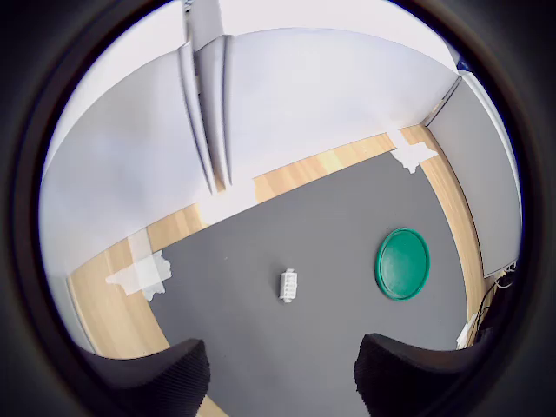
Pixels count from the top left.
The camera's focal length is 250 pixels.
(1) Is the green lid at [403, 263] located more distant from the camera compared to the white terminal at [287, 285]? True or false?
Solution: True.
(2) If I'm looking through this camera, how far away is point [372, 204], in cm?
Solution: Approximately 27 cm.
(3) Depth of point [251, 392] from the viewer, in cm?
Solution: Point [251, 392] sits about 18 cm away.
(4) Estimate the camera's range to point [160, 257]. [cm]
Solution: Point [160, 257] sits about 22 cm away.
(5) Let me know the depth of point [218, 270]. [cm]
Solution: Its depth is about 23 cm.
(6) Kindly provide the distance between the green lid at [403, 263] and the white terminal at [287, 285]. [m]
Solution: About 0.14 m, straight-line.
